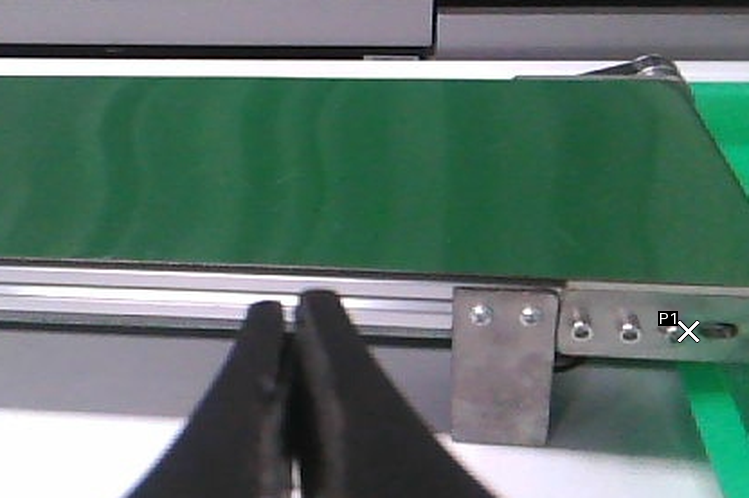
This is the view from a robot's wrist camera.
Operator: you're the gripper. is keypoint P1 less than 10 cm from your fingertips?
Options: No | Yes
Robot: No
